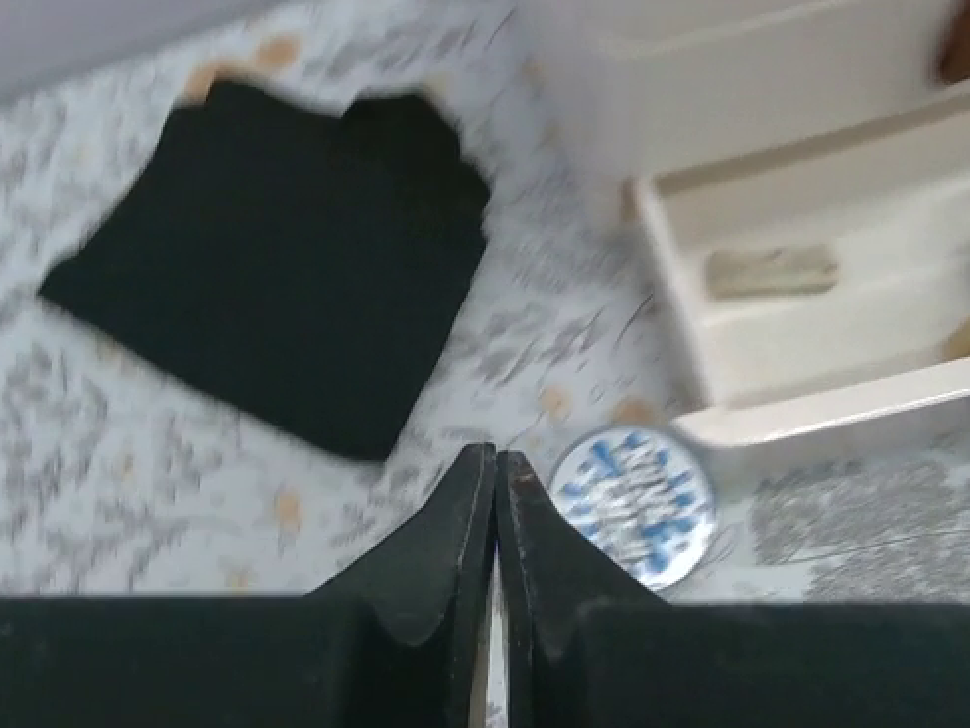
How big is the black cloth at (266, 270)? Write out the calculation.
Physical size ≈ 17.0 cm
Endpoints: (204, 390), (355, 102)
Apparent size = √((355 - 204)² + (390 - 102)²) = 325 px
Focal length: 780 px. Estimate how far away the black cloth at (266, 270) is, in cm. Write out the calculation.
Distance = focal length · physical size / apparent size = 780 · 17.0 / 325 = 40.8 cm
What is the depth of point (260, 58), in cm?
47.2
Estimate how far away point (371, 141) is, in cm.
39.8
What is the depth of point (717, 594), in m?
0.335
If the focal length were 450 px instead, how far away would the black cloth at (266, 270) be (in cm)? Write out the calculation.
Distance = focal length · physical size / apparent size = 450 · 17.0 / 325 = 23.5 cm
